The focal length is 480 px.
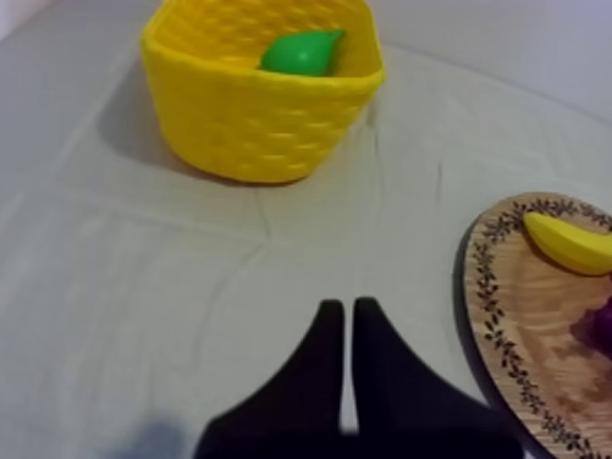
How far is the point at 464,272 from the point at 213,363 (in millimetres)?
211

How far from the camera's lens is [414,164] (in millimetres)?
475

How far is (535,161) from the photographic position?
0.53m

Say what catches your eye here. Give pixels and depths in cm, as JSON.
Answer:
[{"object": "yellow basket", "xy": [252, 127], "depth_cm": 34.1}]

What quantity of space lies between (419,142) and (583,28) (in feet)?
1.19

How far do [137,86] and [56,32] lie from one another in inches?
7.70

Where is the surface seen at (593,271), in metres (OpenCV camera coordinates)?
(0.278, 0.041, 0.398)

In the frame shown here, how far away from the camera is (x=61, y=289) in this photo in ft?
0.98

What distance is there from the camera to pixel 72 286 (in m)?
0.30

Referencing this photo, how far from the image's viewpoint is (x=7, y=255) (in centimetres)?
30.7

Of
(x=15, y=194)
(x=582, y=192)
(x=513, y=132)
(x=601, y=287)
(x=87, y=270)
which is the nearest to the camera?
(x=87, y=270)

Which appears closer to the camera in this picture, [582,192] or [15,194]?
[15,194]

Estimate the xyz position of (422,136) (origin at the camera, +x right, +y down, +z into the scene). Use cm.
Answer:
(12.9, -10.5, 51.2)

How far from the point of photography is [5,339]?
0.26 meters

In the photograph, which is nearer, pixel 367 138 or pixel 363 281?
pixel 363 281

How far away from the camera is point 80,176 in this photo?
375 mm

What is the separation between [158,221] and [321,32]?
26.3 centimetres

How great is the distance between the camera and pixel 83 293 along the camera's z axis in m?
0.30
